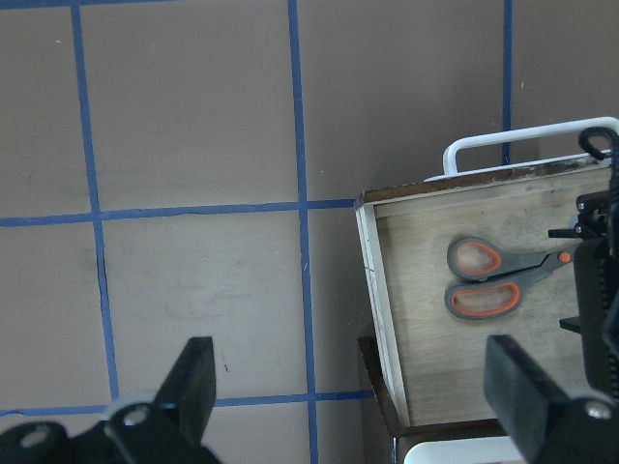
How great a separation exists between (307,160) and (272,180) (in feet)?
0.151

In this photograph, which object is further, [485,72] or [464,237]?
[485,72]

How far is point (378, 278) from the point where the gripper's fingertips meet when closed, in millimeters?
223

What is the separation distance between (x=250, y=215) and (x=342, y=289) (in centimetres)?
14.1

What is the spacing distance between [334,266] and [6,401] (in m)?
0.431

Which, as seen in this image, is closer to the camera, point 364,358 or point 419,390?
point 419,390

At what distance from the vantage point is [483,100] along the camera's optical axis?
1.711ft

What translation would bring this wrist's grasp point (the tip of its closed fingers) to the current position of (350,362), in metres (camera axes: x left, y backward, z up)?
(-0.029, -0.394, -0.122)

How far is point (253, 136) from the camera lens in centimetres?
51.9

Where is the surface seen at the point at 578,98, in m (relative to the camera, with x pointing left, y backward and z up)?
(-0.304, -0.525, 0.155)

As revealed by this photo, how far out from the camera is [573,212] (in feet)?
1.426

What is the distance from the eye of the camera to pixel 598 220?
0.328m

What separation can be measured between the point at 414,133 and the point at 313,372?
1.019ft

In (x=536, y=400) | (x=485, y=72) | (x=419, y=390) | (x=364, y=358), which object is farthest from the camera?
(x=485, y=72)

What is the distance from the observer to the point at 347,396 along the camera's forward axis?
0.559 metres

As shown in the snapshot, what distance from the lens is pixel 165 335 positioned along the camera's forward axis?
543 mm

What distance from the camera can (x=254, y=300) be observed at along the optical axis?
1.775 feet

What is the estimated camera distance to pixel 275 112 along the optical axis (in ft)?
1.695

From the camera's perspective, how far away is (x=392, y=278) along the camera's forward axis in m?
0.428

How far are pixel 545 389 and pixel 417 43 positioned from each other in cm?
47.9

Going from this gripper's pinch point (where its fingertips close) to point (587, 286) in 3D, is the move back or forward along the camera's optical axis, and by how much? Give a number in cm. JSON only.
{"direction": "forward", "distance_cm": 13.3}

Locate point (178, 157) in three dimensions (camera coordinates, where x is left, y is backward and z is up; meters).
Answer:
(0.159, -0.519, 0.085)

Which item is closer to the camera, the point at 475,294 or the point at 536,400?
the point at 536,400

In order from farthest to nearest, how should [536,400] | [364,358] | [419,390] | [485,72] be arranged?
[485,72] > [364,358] > [419,390] > [536,400]

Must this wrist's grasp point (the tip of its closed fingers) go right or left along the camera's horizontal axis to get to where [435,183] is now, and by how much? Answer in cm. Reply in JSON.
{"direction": "right", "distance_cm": 8.3}

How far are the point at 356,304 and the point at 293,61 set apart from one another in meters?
0.291

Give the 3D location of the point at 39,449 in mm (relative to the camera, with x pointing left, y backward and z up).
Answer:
(55, -88, -43)
